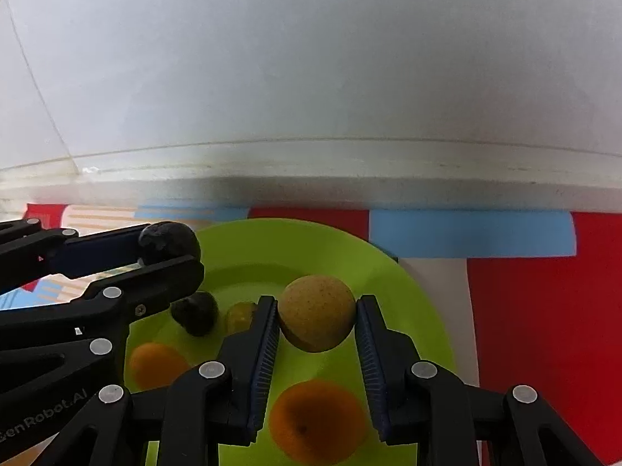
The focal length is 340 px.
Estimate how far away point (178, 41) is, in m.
0.18
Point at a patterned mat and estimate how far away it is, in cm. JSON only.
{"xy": [577, 304], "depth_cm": 16.9}
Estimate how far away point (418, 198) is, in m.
0.22
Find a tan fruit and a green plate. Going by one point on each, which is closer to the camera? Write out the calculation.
Tan fruit: pixel (316, 314), depth ≈ 10.3 cm
Green plate: pixel (411, 315), depth ≈ 17.1 cm
Depths: 10.3 < 17.1
Answer: tan fruit
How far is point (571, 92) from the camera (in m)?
0.16
